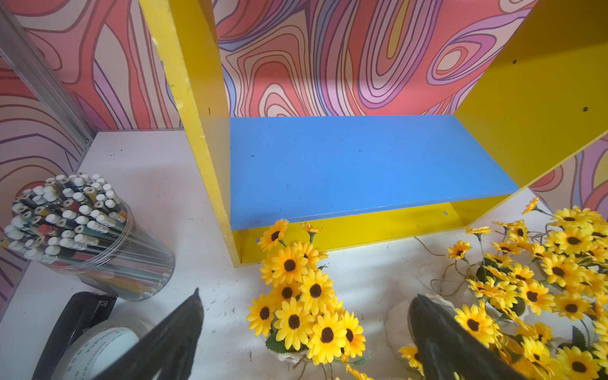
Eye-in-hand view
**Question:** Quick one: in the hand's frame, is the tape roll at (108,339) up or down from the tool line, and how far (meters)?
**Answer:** 0.209 meters down

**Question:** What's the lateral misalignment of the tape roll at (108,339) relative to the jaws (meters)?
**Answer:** 0.261 meters to the left

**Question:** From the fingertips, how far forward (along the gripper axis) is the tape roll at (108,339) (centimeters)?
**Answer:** 10.4 centimeters

